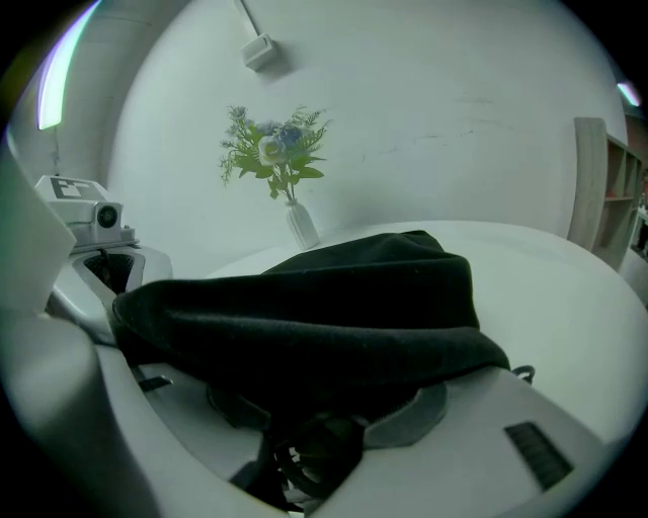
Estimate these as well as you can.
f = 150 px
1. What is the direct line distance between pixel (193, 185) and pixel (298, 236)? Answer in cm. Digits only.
55.1
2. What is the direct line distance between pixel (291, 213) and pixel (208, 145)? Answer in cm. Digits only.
44.8
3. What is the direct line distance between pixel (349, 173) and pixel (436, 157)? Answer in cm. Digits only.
23.2
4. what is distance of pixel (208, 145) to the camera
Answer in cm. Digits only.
38.7
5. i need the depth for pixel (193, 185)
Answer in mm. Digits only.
484
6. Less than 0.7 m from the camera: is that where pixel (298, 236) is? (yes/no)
yes
